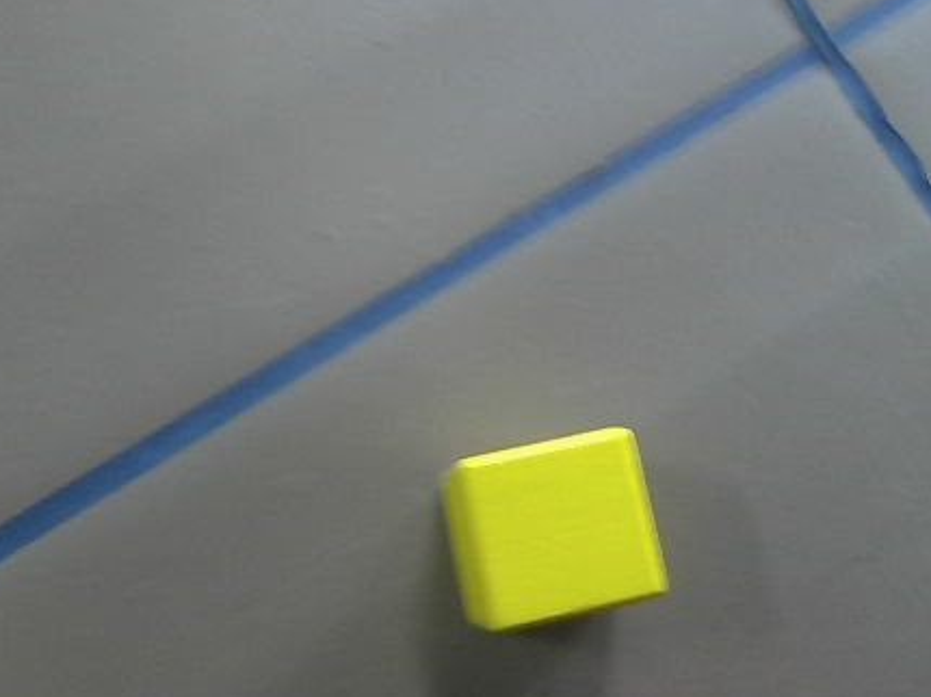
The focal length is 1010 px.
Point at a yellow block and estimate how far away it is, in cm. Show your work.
Pixel: (553, 533)
Endpoints: (533, 445), (570, 615)
Size in pixels = √((570 - 533)² + (615 - 445)²) = 174 px
Real size ≈ 4.8 cm
Distance from the camera = focal length · real size / size in pixels = 1010 · 4.8 / 174 = 27.9 cm
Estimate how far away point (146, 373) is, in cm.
32.2
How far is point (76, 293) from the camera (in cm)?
32.3
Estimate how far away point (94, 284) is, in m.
0.325
